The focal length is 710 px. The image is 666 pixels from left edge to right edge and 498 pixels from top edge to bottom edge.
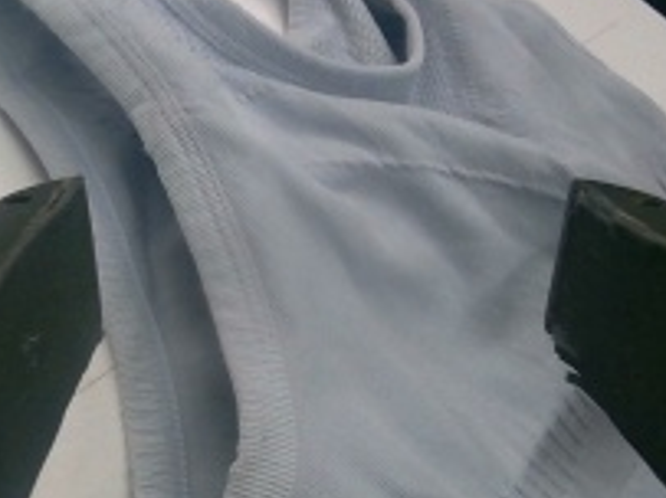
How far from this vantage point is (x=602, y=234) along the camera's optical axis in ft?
0.335

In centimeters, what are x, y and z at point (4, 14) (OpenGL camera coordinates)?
(-10.1, 7.2, -21.5)

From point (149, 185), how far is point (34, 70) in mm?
52

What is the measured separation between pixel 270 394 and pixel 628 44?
0.373 meters

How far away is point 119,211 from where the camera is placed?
0.192 meters

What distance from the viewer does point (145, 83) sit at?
18.0 cm

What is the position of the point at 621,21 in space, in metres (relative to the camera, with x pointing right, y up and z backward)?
(0.173, 0.137, -0.454)

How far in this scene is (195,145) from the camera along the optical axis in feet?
0.577

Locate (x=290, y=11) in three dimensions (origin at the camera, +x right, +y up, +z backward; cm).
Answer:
(-1.8, 9.4, -28.7)

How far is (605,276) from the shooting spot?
0.102 metres

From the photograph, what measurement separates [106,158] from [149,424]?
3.04 inches

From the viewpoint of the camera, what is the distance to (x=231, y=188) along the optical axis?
0.176 metres

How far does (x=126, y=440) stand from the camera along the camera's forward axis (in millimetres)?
165

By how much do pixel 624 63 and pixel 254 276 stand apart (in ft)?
1.080

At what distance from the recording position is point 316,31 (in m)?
0.271

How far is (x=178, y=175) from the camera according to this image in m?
0.171
